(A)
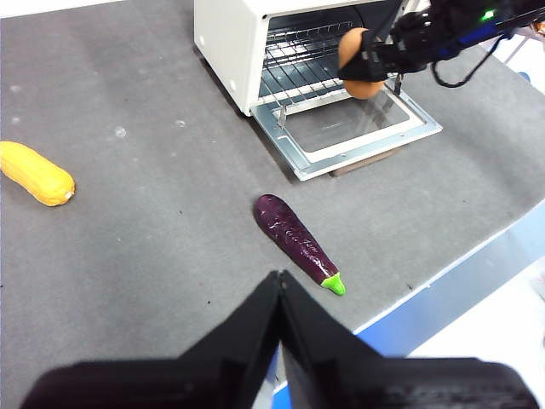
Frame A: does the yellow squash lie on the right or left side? left
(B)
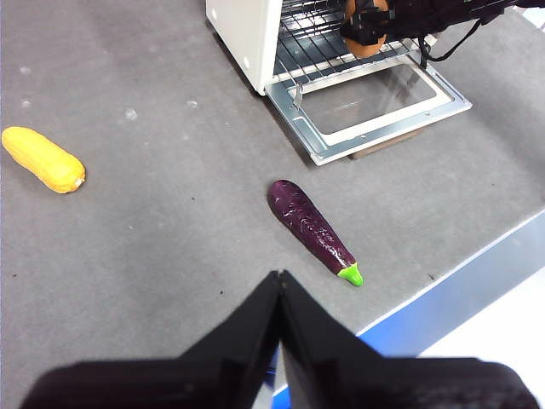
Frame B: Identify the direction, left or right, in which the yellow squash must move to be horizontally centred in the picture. right
